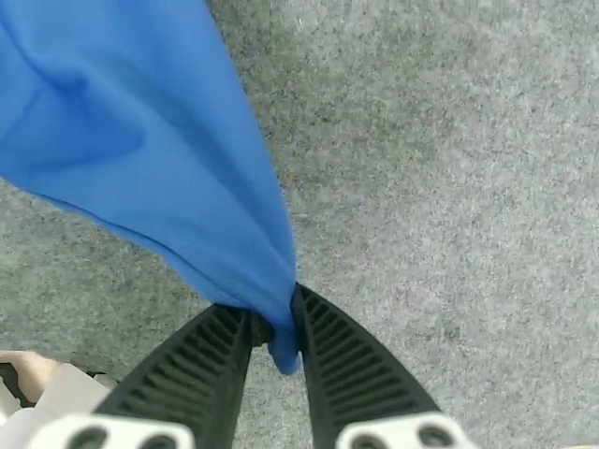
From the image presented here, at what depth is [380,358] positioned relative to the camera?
0.098 metres

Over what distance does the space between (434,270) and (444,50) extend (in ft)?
0.471

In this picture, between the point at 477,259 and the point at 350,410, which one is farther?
the point at 477,259

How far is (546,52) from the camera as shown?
0.938 feet

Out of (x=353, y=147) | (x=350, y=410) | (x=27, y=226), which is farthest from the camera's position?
(x=353, y=147)

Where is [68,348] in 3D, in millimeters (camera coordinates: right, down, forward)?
(-127, 65, 224)

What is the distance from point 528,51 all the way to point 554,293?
0.176m

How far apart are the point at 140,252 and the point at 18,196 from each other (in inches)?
2.56

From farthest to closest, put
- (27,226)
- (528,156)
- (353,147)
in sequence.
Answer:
(528,156)
(353,147)
(27,226)

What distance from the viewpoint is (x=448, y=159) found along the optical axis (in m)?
0.280

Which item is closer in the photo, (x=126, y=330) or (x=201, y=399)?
(x=201, y=399)

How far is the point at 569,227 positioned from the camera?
31.6 cm

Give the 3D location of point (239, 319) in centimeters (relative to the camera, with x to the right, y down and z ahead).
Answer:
(-2.0, 2.7, 11.9)

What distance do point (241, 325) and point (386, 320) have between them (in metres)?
0.189

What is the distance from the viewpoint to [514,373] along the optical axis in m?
0.322

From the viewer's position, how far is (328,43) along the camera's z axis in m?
0.246

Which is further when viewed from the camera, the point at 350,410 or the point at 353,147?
the point at 353,147

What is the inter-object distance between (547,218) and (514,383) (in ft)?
0.420

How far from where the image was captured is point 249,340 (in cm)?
11.8

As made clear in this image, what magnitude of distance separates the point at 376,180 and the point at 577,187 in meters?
0.160

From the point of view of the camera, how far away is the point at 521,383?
0.325m

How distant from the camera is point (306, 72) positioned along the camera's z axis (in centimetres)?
24.5

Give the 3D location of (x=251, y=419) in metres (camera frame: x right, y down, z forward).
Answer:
(-0.035, 0.118, 0.258)
